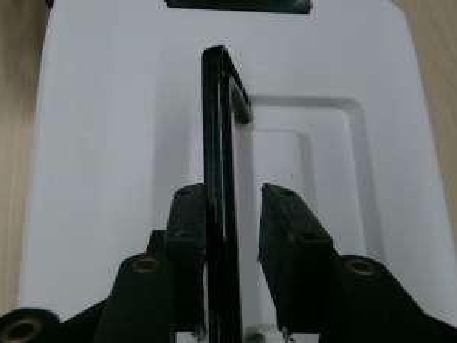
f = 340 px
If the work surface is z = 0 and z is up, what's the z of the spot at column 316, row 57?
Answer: Its height is 13.7 cm.
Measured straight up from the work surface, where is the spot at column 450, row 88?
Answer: It's 0.0 cm up.
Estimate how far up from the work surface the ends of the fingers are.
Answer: I'd estimate 16.9 cm.
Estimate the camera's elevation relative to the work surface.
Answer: It's 27.8 cm up.
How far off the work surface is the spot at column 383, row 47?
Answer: Its height is 13.8 cm.
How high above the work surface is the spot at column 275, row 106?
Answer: Its height is 13.5 cm.
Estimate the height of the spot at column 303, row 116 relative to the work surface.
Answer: It's 13.5 cm up.
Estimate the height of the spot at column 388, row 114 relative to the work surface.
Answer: Its height is 13.9 cm.
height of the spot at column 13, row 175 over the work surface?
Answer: Its height is 0.0 cm.
